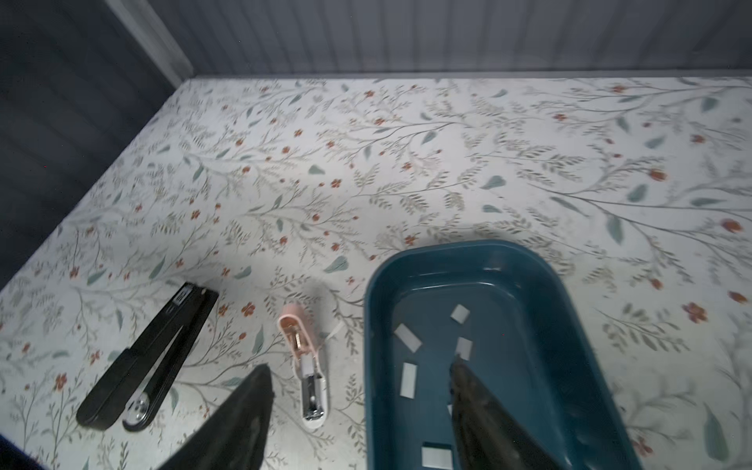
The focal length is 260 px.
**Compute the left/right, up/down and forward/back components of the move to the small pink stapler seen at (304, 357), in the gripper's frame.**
5.5cm to the left; 14.2cm down; 12.3cm forward

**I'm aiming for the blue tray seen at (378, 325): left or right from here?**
right

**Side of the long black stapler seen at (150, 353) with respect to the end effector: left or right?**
left

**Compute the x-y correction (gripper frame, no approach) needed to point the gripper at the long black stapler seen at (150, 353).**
22.4cm to the left; 15.2cm down

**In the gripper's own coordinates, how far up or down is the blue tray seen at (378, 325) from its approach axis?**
10.2cm down

